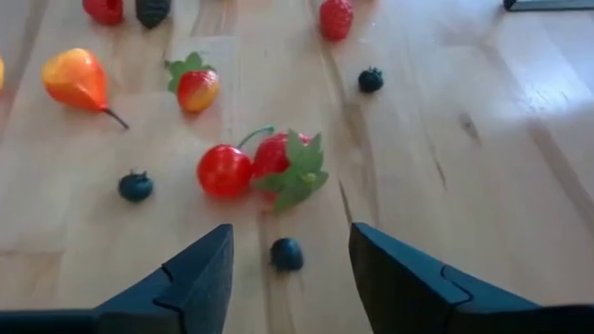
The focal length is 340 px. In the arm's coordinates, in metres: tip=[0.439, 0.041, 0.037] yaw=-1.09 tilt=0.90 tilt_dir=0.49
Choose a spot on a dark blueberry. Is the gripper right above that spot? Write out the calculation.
Dark blueberry: pixel (286, 253)
Spot straight below the gripper: (290, 280)
Offset right in the image ≈ -0.002 m
Offset up in the image ≈ 0.009 m
Image right, in the arm's axes = (cos(yaw), sin(yaw)) = (cos(-1.09), sin(-1.09)) = (0.462, -0.887)
Image up, in the arm's axes = (-sin(yaw), cos(yaw)) = (0.887, 0.462)
Move = offset right · image right + offset up · image up = -0.002 · (0.462, -0.887) + 0.009 · (0.887, 0.462) = (0.007, 0.006) m
Target = tip + move = (0.439, 0.041) + (0.007, 0.006) = (0.446, 0.047) m
Length of the move = √(0.007² + 0.006²) = 0.009 m
Lined up (within 0.02 m)? 0.009 < 0.02, so yes
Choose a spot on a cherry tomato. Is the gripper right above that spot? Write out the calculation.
Cherry tomato: pixel (223, 170)
Spot straight below the gripper: (290, 280)
Offset right in the image ≈ -0.030 m
Offset up in the image ≈ 0.045 m
Image right, in the arm's axes = (cos(yaw), sin(yaw)) = (cos(-1.09), sin(-1.09)) = (0.462, -0.887)
Image up, in the arm's axes = (-sin(yaw), cos(yaw)) = (0.887, 0.462)
Move = offset right · image right + offset up · image up = -0.030 · (0.462, -0.887) + 0.045 · (0.887, 0.462) = (0.026, 0.047) m
Target = tip + move = (0.439, 0.041) + (0.026, 0.047) = (0.465, 0.088) m
Length of the move = √(0.026² + 0.047²) = 0.054 m
Lined up (within 0.02 m)? 0.054 ≥ 0.02, so no
